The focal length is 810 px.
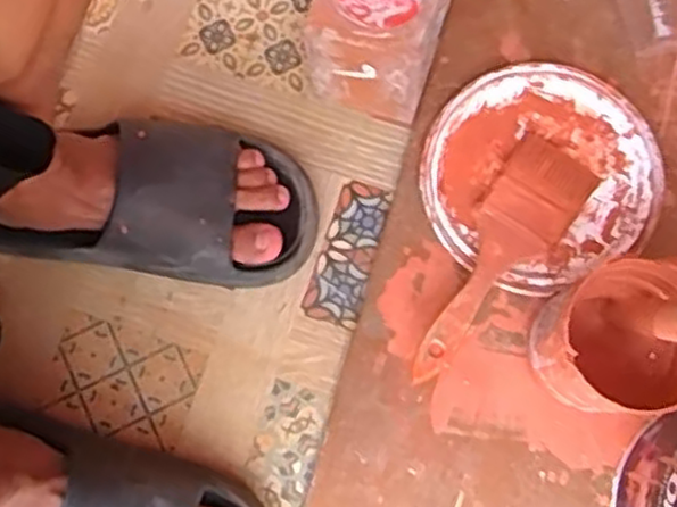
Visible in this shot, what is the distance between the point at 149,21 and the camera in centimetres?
66.7

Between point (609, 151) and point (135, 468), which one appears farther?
point (609, 151)

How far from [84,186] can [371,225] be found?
21.2 centimetres

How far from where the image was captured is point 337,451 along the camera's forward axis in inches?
23.03

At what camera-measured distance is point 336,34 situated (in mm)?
529

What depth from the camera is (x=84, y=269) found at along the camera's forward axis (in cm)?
62.9

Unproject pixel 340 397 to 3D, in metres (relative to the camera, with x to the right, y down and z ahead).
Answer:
(0.002, 0.105, 0.596)

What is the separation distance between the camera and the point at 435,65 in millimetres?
637

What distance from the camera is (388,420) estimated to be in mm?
590

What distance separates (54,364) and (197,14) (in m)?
0.299

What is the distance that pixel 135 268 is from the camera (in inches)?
24.39

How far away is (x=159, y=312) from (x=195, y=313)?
0.088 ft

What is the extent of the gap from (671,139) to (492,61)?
0.494ft

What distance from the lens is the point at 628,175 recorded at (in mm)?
608

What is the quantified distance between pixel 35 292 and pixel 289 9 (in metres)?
0.300

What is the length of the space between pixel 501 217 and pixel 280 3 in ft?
0.833

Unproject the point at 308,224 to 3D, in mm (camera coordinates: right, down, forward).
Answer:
(-21, -21, 593)

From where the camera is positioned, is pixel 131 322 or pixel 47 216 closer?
pixel 47 216

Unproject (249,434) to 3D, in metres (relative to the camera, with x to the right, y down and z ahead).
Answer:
(-0.065, 0.134, 0.602)

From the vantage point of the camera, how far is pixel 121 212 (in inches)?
21.55

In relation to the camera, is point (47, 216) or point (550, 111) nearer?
point (47, 216)
